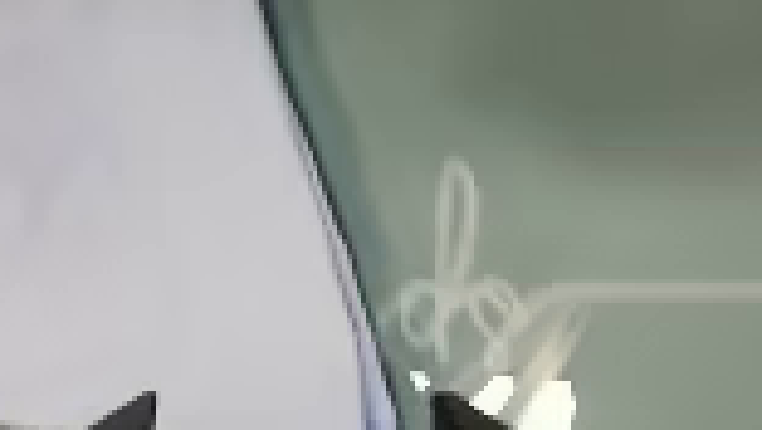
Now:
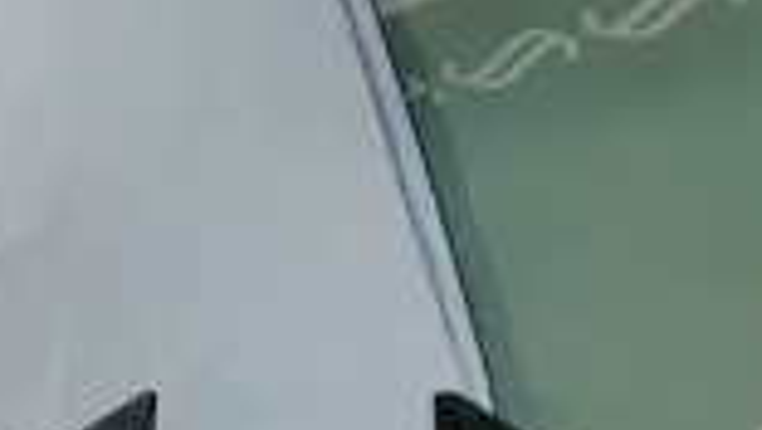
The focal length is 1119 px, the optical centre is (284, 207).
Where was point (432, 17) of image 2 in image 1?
out of view
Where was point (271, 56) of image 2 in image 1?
out of view
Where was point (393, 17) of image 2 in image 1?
out of view
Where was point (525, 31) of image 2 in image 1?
out of view
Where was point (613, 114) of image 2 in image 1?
out of view
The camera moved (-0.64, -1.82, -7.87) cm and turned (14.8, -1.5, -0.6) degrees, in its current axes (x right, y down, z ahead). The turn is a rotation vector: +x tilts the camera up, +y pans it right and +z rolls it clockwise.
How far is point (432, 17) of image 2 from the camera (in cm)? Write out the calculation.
Same point in image 1: out of view, so can't triangulate
Estimated depth ≈ 25.8 cm
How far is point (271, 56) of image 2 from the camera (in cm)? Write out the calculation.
Same point in image 1: out of view, so can't triangulate
Estimated depth ≈ 29.1 cm
